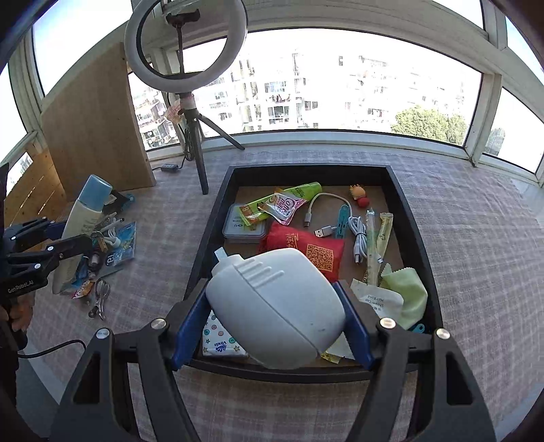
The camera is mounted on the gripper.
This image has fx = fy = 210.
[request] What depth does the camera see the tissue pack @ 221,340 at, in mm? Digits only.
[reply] 215
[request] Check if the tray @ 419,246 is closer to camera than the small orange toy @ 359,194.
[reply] yep
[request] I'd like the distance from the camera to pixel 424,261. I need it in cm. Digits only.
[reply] 22.2
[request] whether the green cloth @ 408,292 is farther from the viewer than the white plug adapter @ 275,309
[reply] yep
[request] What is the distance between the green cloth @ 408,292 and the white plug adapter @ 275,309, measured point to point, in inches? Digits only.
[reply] 8.8
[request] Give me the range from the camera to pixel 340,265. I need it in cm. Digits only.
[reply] 29.0
